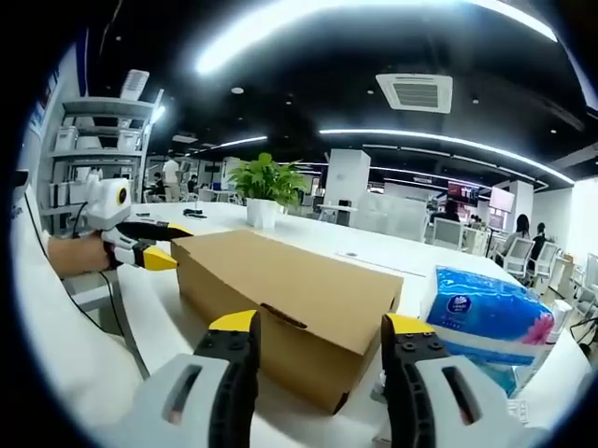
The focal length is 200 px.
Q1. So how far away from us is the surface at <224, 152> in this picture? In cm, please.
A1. Around 506.1 centimetres.

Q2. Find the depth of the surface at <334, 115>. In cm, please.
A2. 330.0 centimetres.

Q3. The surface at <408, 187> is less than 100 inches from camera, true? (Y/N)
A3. N

